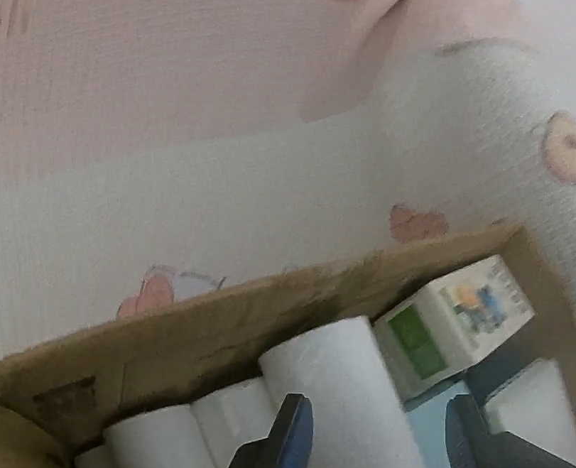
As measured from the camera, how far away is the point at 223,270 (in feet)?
1.15

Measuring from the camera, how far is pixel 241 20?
0.34 m

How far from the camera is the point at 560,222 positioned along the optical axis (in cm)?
24.9

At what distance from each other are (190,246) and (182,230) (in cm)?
1.5

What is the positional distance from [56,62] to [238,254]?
224 mm

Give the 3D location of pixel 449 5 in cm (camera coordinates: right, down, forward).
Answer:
(12.0, -19.5, 30.9)

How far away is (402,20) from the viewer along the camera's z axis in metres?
0.34

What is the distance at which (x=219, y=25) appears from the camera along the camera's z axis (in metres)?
0.33

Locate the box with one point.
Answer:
(125,348)

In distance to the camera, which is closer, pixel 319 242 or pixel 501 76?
pixel 501 76

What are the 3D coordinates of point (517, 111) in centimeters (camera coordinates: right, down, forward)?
(16.0, -9.5, 27.7)

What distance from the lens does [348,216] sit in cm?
40.0

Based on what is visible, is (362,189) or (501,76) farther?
(362,189)

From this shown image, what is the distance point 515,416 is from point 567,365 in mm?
63

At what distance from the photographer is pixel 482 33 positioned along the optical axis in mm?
296

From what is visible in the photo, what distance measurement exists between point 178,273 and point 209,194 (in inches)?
3.12

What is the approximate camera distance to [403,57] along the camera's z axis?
34.3cm
